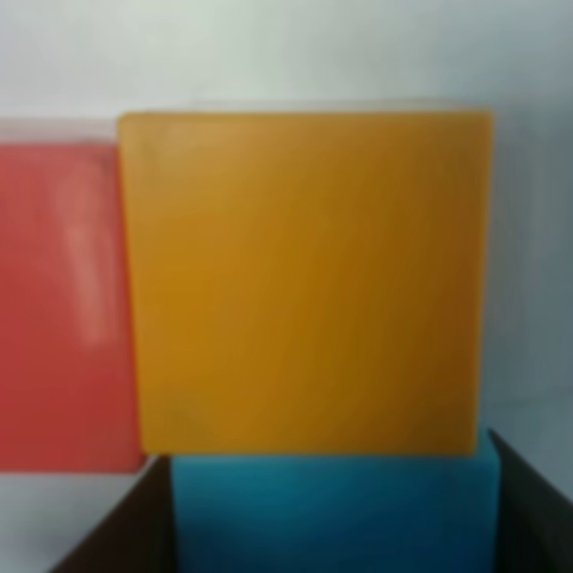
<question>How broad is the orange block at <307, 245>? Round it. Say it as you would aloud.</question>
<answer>Four centimetres.</answer>
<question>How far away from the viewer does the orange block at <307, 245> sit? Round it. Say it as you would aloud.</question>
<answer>Eight centimetres.</answer>
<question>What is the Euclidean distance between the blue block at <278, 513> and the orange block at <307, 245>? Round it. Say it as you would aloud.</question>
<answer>Four centimetres.</answer>
